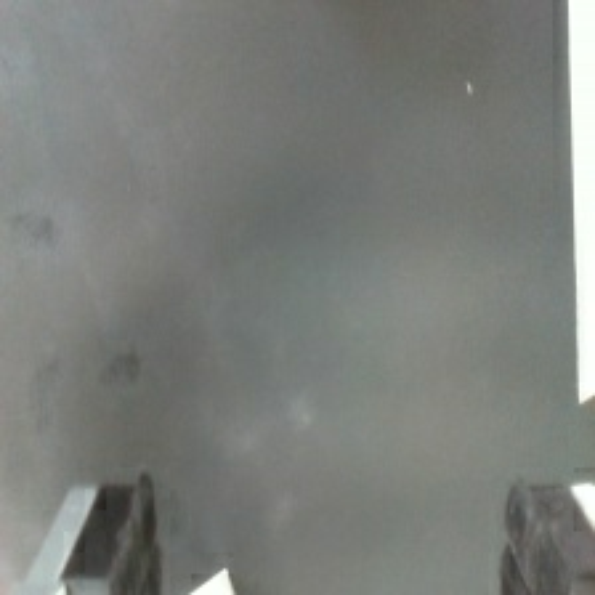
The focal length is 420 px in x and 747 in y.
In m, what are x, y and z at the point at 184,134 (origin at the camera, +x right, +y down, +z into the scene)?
(-0.040, -0.031, 0.145)

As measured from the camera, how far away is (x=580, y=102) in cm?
17.0

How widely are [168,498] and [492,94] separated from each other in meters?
0.16

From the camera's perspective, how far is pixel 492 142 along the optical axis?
0.17m

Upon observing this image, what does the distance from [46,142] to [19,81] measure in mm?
12

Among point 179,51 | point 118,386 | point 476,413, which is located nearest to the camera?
point 179,51

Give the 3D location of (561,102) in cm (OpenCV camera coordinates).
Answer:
(10.4, -4.3, 16.8)

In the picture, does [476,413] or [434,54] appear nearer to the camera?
[434,54]

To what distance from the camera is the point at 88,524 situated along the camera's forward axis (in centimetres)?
7.6

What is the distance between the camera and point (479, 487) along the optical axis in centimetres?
20.6

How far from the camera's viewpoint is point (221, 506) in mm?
182

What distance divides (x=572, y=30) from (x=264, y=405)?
0.15 metres

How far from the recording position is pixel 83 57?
0.441 feet

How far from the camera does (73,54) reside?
0.438 ft

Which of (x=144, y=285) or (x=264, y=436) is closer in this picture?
(x=144, y=285)

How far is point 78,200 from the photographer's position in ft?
0.47

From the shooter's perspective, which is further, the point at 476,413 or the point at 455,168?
the point at 476,413

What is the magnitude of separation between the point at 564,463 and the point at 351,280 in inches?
5.18

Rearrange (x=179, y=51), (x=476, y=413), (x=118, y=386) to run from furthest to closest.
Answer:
(x=476, y=413) > (x=118, y=386) > (x=179, y=51)

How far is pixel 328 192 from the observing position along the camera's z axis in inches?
6.26

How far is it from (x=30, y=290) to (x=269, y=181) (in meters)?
0.09

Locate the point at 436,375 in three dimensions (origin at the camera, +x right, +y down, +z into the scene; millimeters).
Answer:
(60, 21, 187)

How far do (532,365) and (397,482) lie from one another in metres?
0.07
